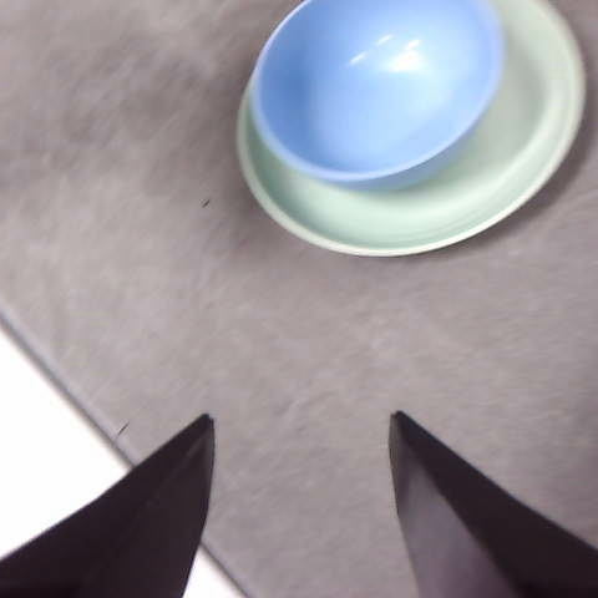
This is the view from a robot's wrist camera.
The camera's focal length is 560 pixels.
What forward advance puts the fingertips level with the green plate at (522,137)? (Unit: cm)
22.2 cm
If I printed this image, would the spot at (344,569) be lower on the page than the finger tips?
yes
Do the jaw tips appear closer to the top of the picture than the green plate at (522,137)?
no
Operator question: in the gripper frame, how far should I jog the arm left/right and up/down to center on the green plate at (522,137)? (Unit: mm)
125 mm right, 41 mm up
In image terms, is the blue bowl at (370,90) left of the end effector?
no
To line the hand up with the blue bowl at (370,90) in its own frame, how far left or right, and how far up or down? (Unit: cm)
4.6 cm right, 6.5 cm up
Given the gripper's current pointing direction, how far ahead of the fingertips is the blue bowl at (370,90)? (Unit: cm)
28.0 cm
